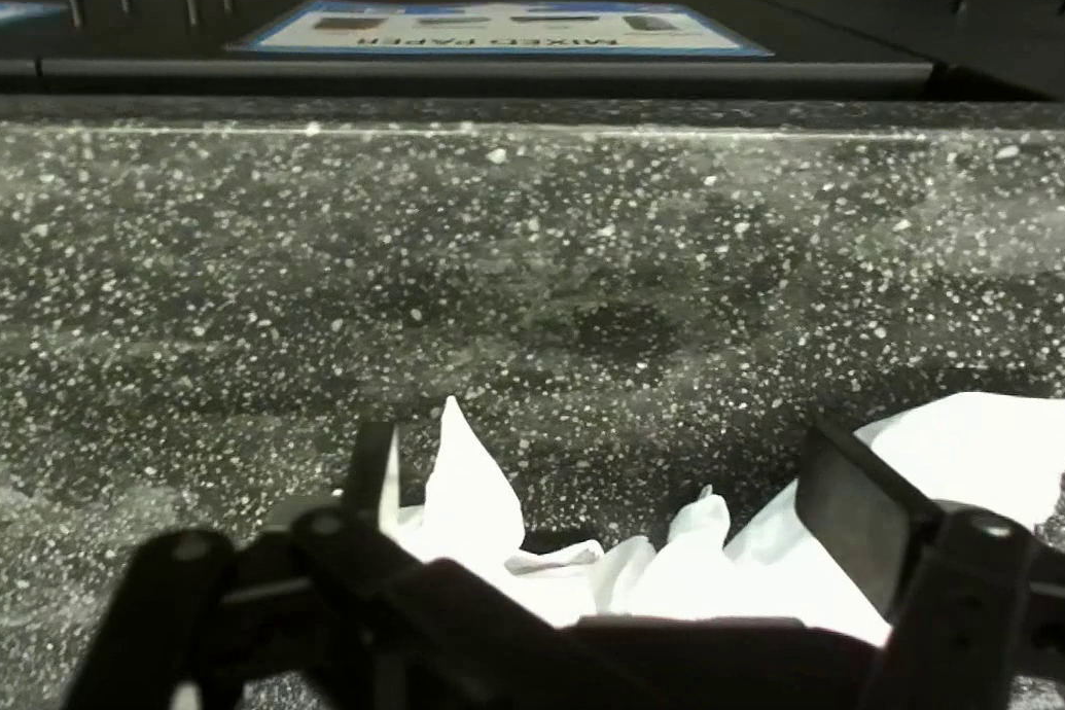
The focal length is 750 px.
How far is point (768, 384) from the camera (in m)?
0.261
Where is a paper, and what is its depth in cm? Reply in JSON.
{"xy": [978, 446], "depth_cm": 23.6}
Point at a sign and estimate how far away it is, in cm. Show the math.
Pixel: (333, 27)
Edges: (271, 26), (728, 30)
Size in pixels = √((728 − 271)² + (30 − 26)²) = 457 px
Actual size ≈ 29.0 cm
Distance from the camera = focal length × actual size ÷ size in pixels = 750 × 29.0 ÷ 457 = 47.6 cm
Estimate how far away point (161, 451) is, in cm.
28.6
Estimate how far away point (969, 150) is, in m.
0.219
